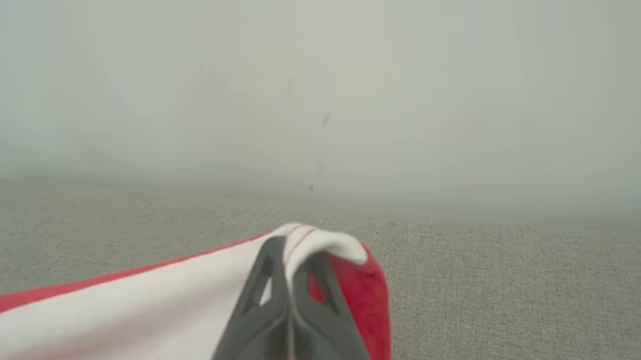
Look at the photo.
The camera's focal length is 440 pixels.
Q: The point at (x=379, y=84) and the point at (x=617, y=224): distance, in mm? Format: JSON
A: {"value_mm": 251}
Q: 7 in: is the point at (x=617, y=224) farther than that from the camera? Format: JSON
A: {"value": true}
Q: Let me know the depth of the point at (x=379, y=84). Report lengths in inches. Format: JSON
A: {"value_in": 15.3}
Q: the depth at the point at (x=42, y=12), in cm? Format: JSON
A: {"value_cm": 44.8}
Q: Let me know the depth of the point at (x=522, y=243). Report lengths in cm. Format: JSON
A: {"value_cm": 26.1}
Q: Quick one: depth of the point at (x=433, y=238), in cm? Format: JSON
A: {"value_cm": 27.5}
